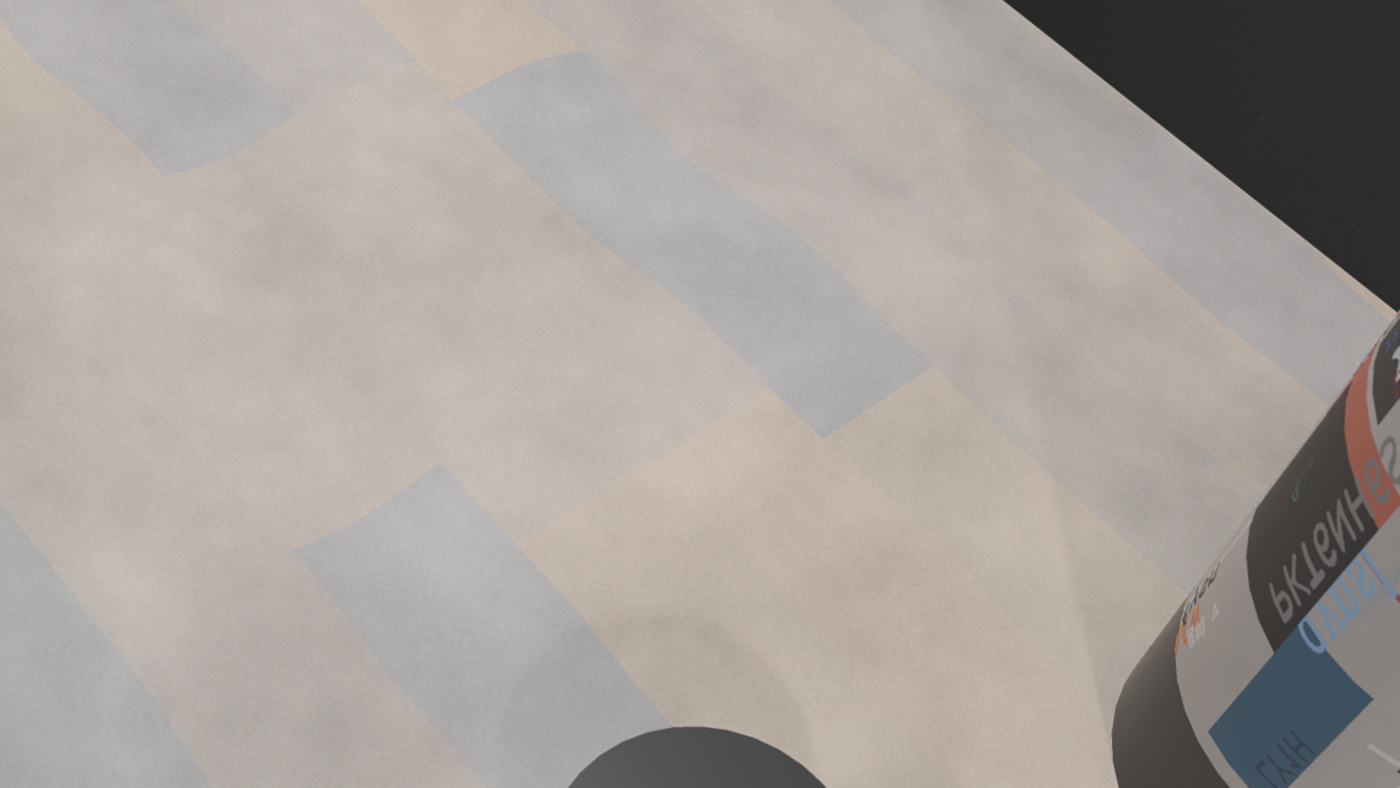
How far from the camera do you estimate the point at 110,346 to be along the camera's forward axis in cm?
46.7

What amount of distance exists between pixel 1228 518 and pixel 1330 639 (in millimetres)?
141

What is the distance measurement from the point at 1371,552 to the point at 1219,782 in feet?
0.265

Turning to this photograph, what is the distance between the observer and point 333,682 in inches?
16.65

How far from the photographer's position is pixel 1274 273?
0.563 meters

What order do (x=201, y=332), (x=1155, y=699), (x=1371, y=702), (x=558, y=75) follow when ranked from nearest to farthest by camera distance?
(x=1371, y=702) < (x=1155, y=699) < (x=201, y=332) < (x=558, y=75)

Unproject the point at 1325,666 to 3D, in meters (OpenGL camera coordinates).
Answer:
(0.121, -0.053, -0.367)

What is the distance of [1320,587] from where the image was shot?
36.3 centimetres

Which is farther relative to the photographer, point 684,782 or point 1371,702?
point 684,782

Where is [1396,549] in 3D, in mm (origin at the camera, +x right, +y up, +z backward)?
(126, -28, -341)

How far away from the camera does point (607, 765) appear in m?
0.402

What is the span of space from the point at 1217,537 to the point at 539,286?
191 millimetres

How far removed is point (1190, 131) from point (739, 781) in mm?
1307

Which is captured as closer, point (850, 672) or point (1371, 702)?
point (1371, 702)

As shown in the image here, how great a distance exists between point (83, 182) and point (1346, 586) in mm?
329

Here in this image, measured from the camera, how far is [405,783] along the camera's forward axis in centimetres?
41.2

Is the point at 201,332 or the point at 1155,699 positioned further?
the point at 201,332

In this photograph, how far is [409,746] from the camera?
0.417 meters

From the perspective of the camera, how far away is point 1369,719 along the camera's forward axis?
363 mm

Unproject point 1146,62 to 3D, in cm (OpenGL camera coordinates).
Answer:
(39.0, 29.0, -165.5)

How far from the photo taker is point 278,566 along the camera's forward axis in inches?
17.25

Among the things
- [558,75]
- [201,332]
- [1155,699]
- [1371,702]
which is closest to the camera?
[1371,702]

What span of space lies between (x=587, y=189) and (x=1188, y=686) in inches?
8.58
